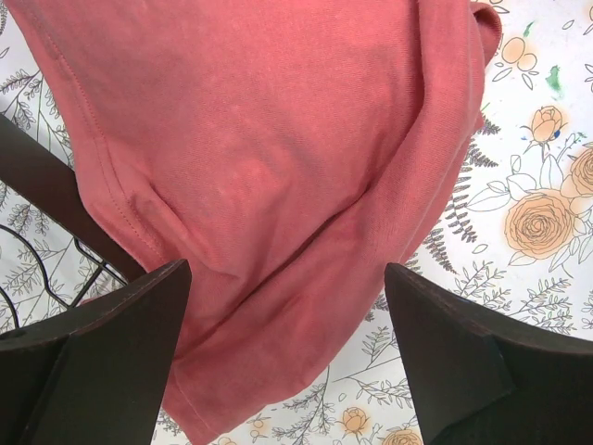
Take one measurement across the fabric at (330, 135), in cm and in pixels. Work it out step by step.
Real span ≈ 18.1 cm
Edge pixels: (100, 224), (483, 77)
Span in pixels = √((483 − 100)² + (224 − 77)²) = 410 px
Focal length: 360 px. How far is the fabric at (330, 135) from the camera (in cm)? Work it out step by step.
Distance from the camera = focal length × real span ÷ span in pixels = 360 × 18.1 ÷ 410 = 15.9 cm
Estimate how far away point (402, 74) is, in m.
0.15
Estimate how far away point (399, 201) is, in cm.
15.2
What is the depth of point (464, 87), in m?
0.14
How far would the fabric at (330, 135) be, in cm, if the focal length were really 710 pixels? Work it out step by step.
Distance from the camera = focal length × real span ÷ span in pixels = 710 × 18.1 ÷ 410 = 31.3 cm
